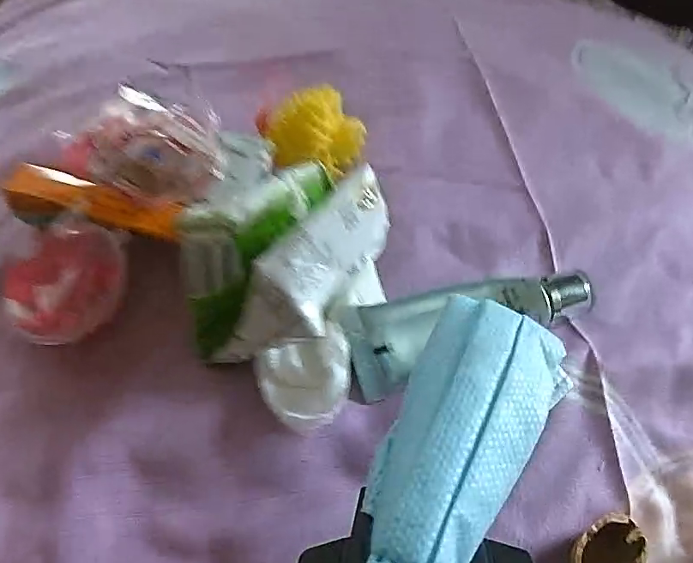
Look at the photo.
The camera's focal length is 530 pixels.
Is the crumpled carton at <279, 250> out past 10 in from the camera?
No

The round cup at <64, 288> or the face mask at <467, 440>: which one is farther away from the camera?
The round cup

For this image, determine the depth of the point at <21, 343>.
20.0 cm

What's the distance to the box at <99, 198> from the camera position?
20.6 cm

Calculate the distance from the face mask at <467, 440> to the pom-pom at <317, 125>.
19.3 cm

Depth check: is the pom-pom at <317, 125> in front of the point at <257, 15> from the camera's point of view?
Yes

